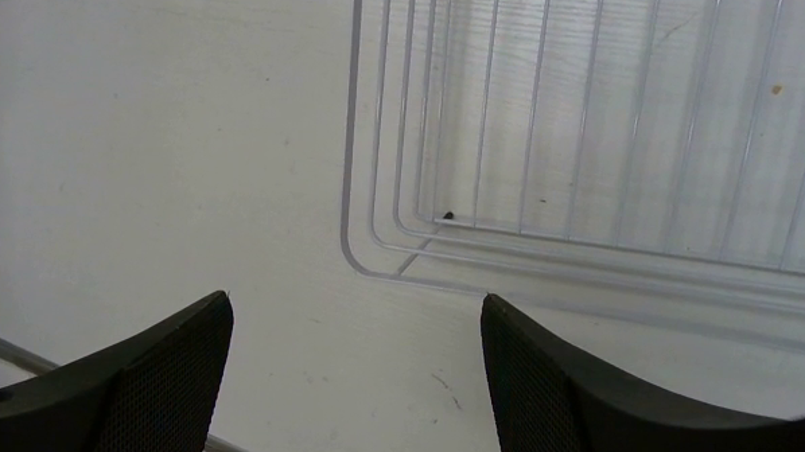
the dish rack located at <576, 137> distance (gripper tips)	10.1 in.
